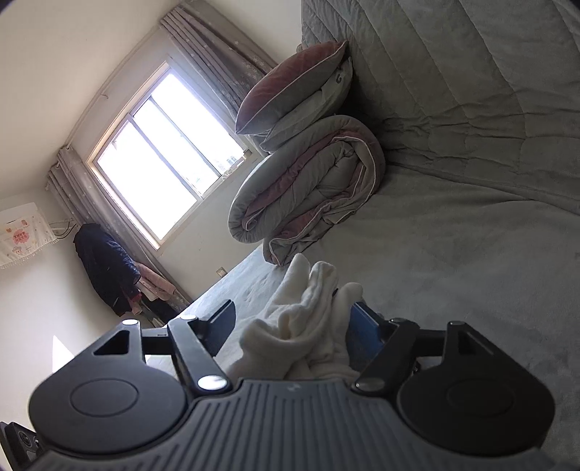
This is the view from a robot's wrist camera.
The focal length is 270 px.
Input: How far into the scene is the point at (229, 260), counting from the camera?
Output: 254.0 cm.
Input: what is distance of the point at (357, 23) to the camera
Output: 47.3 cm.
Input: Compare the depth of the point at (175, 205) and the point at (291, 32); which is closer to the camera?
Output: The point at (291, 32).
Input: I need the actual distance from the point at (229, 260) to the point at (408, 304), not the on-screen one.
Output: 235.4 cm.
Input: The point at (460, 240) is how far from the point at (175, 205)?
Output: 264.4 cm.
